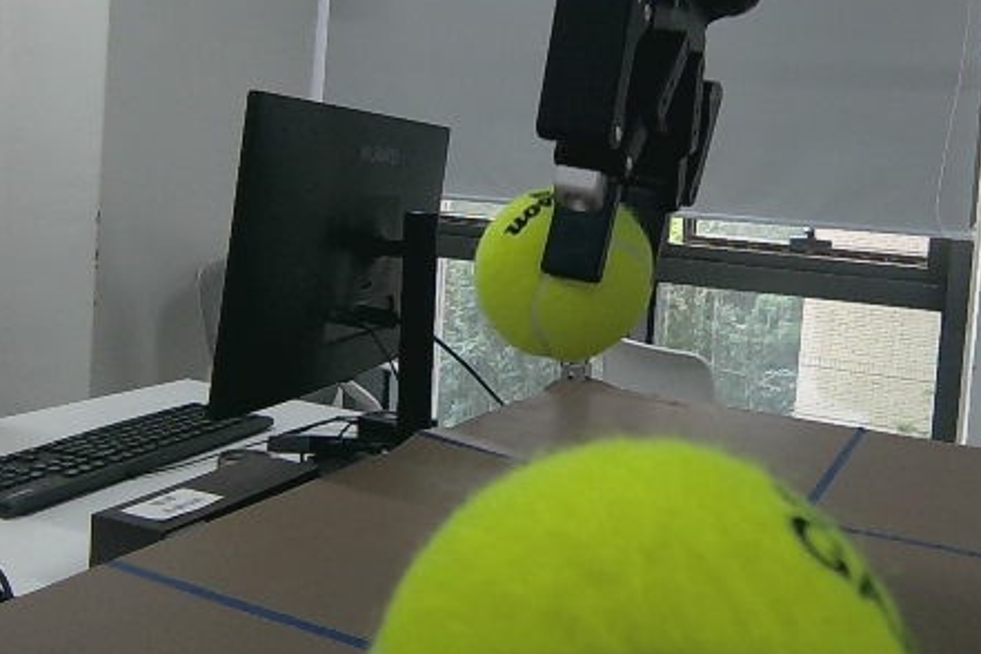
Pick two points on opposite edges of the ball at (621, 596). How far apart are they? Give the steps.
Actual size ≈ 6.2 cm
Edges: (394, 596), (888, 596)
Size in the image = 888 - 394 = 494 px
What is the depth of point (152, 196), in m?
2.336
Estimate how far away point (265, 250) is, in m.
1.005
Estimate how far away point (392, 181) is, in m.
1.277
